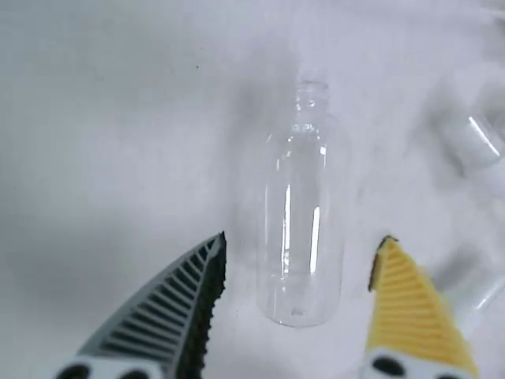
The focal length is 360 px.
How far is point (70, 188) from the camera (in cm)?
18.6
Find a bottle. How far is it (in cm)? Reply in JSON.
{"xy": [305, 154], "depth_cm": 17.6}
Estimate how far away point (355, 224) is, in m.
0.187
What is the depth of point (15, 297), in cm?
20.9
